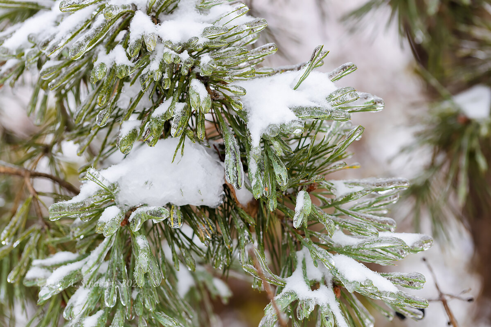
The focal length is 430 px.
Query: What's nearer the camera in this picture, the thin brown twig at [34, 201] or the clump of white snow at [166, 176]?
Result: clump of white snow
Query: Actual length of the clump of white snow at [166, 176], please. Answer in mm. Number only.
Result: 88
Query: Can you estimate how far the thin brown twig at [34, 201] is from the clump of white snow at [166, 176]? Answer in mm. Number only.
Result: 139
